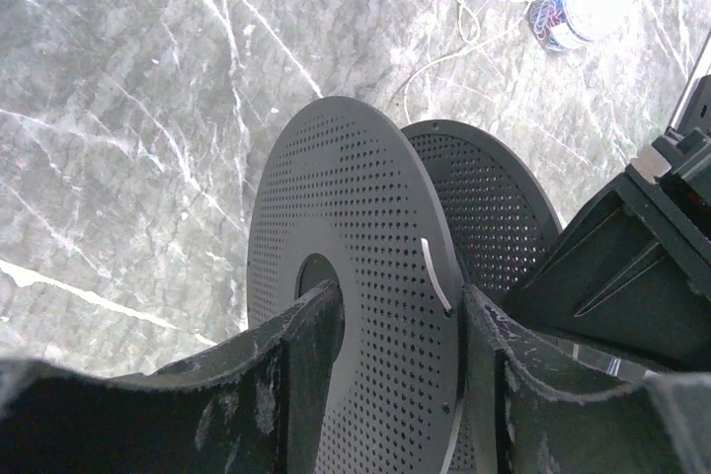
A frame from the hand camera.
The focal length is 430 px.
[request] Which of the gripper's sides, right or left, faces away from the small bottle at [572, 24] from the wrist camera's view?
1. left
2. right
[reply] 1.
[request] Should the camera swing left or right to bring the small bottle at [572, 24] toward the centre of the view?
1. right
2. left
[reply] 1.
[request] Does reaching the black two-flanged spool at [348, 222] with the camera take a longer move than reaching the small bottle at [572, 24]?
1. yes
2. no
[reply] 2.
